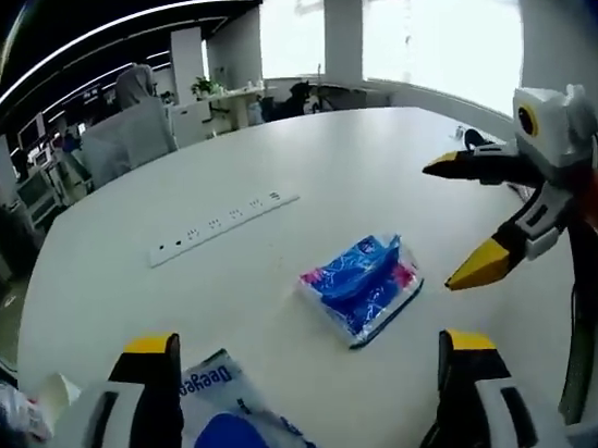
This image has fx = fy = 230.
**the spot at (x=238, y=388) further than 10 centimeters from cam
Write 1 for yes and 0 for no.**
1

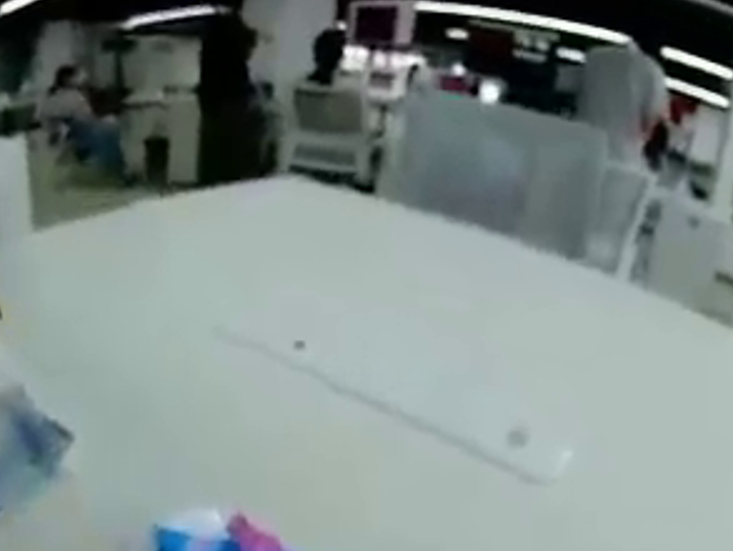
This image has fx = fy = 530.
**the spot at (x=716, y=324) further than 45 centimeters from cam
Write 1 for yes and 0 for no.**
1

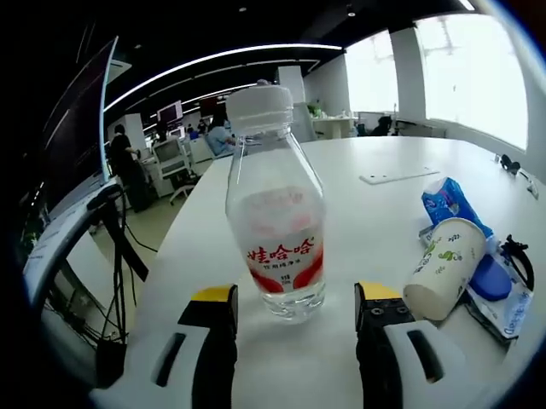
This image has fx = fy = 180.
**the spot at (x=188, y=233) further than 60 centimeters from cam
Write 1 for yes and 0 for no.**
0

